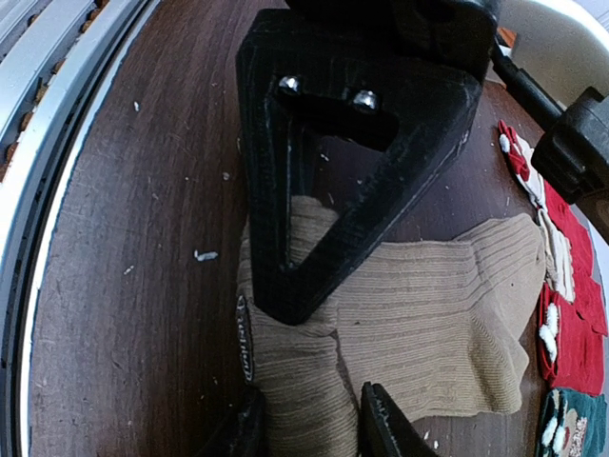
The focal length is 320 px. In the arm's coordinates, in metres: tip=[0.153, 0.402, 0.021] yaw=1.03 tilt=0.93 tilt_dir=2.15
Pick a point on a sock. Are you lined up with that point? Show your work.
Sock: pixel (559, 371)
Where the gripper would land, going straight down: (313, 400)
Offset right in the picture ≈ 0.235 m
Offset up in the picture ≈ -0.024 m (measured parallel to the ground, though from here the point appears above the landing spot)
Picture right, in the arm's axes = (cos(yaw), sin(yaw)) = (cos(1.03), sin(1.03)) = (0.515, 0.857)
Picture up, in the arm's axes = (-sin(yaw), cos(yaw)) = (-0.857, 0.515)
Move = offset right × picture right + offset up × picture up = 0.235 × (0.515, 0.857) + (-0.024) × (-0.857, 0.515) = (0.142, 0.189) m
New position = tip + move = (0.153, 0.402) + (0.142, 0.189) = (0.295, 0.591) m
Distance to move = √(0.142² + 0.189²) = 0.236 m
Lined up (within 0.02 m)? 0.236 ≥ 0.02, so no
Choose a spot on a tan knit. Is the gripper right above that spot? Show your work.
Tan knit: pixel (425, 323)
Where the gripper would land, going straight down: (313, 400)
Offset right in the picture ≈ 0.058 m
Offset up in the picture ≈ 0.026 m
Picture right, in the arm's axes = (cos(yaw), sin(yaw)) = (cos(1.03), sin(1.03)) = (0.515, 0.857)
Picture up, in the arm's axes = (-sin(yaw), cos(yaw)) = (-0.857, 0.515)
Move = offset right × picture right + offset up × picture up = 0.058 × (0.515, 0.857) + 0.026 × (-0.857, 0.515) = (0.008, 0.063) m
New position = tip + move = (0.153, 0.402) + (0.008, 0.063) = (0.161, 0.465) m
Distance to move = √(0.008² + 0.063²) = 0.064 m
Lined up (within 0.02 m)? 0.064 ≥ 0.02, so no
